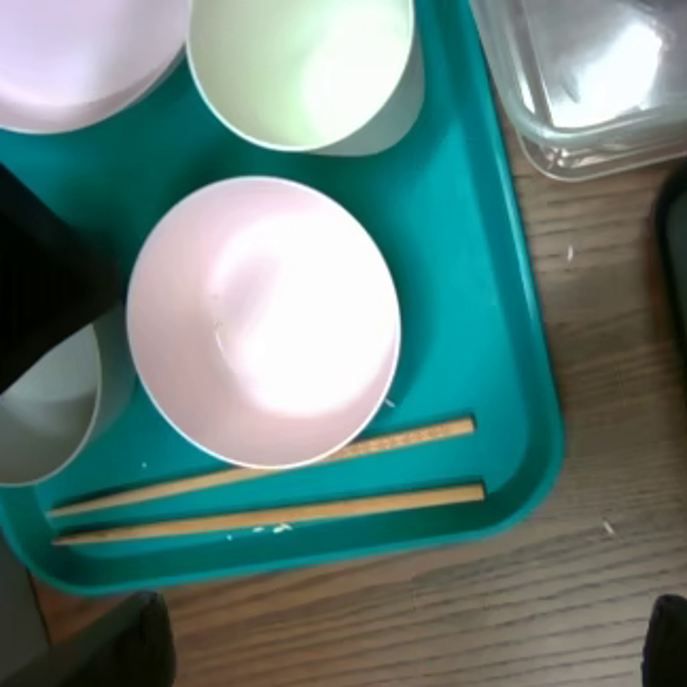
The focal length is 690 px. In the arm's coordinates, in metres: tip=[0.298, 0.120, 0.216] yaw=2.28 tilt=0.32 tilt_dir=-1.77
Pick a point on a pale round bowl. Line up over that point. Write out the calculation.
Pale round bowl: at (263, 295)
Where the gripper would land: (508, 373)
Error right in the picture ~ -0.114 m
Error up in the picture ~ 0.032 m
Picture right, in the arm's axes = (cos(yaw), sin(yaw)) = (cos(2.28), sin(2.28)) = (-0.651, 0.759)
Picture up, in the arm's axes = (-sin(yaw), cos(yaw)) = (-0.759, -0.651)
Move = error right * picture right + error up * picture up = -0.114 * (-0.651, 0.759) + 0.032 * (-0.759, -0.651) = (0.050, -0.107) m
Target = tip + move = (0.298, 0.120) + (0.050, -0.107) = (0.348, 0.013) m
Distance to move = sqrt(0.050**2 + (-0.107)**2) = 0.118 m
Already lined up (within 0.02 m)? 0.118 >= 0.02, so no
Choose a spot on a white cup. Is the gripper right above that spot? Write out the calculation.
White cup: at (306, 64)
Where the gripper would land: (508, 373)
Error right in the picture ~ -0.066 m
Error up in the picture ~ 0.113 m
Picture right, in the arm's axes = (cos(yaw), sin(yaw)) = (cos(2.28), sin(2.28)) = (-0.651, 0.759)
Picture up, in the arm's axes = (-sin(yaw), cos(yaw)) = (-0.759, -0.651)
Move = error right * picture right + error up * picture up = -0.066 * (-0.651, 0.759) + 0.113 * (-0.759, -0.651) = (-0.043, -0.124) m
Target = tip + move = (0.298, 0.120) + (-0.043, -0.124) = (0.255, -0.004) m
Distance to move = sqrt((-0.043)**2 + (-0.124)**2) = 0.131 m
Lined up (within 0.02 m)? 0.131 >= 0.02, so no
